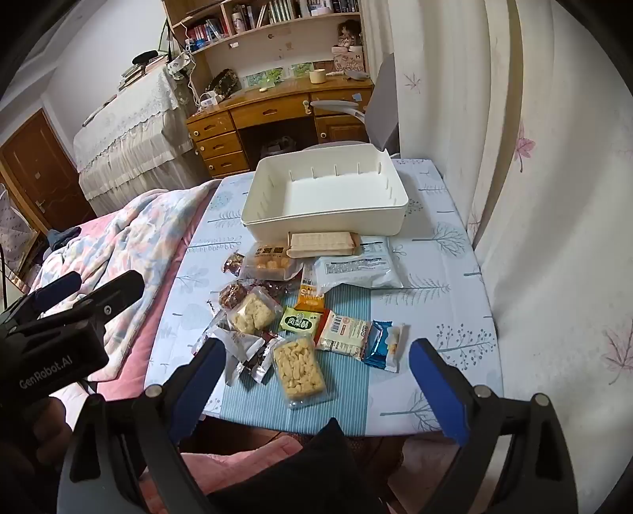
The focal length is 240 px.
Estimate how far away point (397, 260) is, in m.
0.428
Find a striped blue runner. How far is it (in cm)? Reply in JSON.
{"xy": [348, 395], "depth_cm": 31.5}
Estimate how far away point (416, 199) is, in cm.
50.6
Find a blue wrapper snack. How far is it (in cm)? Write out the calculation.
Position in the image: (379, 344)
Edge pixels: (366, 341), (397, 348)
Span in pixels = √((397 - 366)² + (348 - 341)²) = 32 px
True span ≈ 4.6 cm
Distance from the camera = focal length × true span / span in pixels = 240 × 4.6 / 32 = 34.5 cm
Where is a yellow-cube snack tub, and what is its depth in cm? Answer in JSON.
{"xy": [269, 262], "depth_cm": 41.1}
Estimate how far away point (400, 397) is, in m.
0.300
